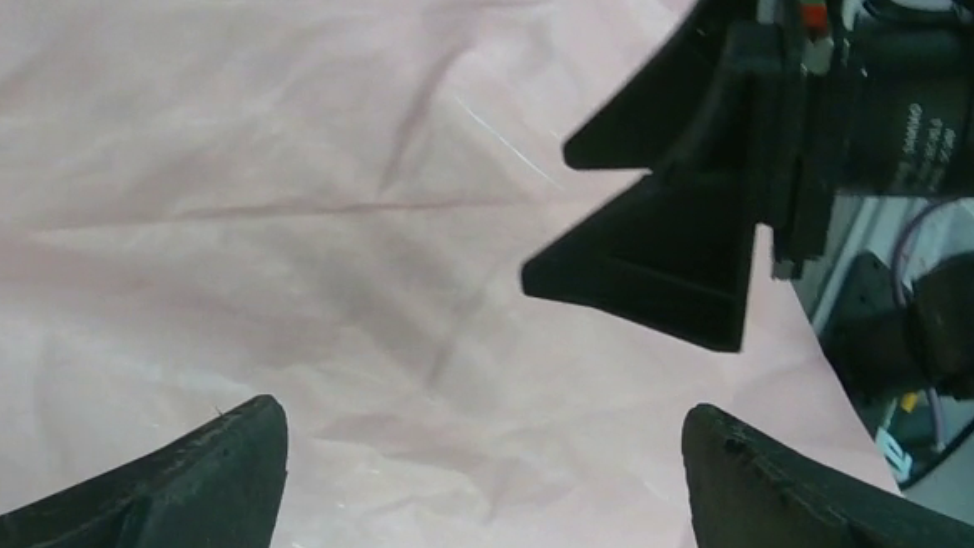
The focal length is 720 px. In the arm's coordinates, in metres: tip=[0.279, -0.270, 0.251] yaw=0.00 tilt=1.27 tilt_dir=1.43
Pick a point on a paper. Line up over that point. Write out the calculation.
Paper: pixel (199, 187)
Going straight down, the gripper lands at: (289, 515)
Gap right in the image: about -0.062 m
Gap up in the image: about 0.162 m
Image right, in the arm's axes = (cos(yaw), sin(yaw)) = (cos(0.00), sin(0.00)) = (1.000, 0.000)
Image up, in the arm's axes = (-sin(yaw), cos(yaw)) = (0.000, 1.000)
Move = gap right * image right + gap up * image up = -0.062 * (1.000, 0.000) + 0.162 * (0.000, 1.000) = (-0.062, 0.162) m
Goal = tip + move = (0.279, -0.270) + (-0.062, 0.162) = (0.217, -0.108) m
Length of the move = sqrt((-0.062)^2 + 0.162^2) = 0.173 m
Already lined up (within 0.02 m)? 0.173 >= 0.02, so no
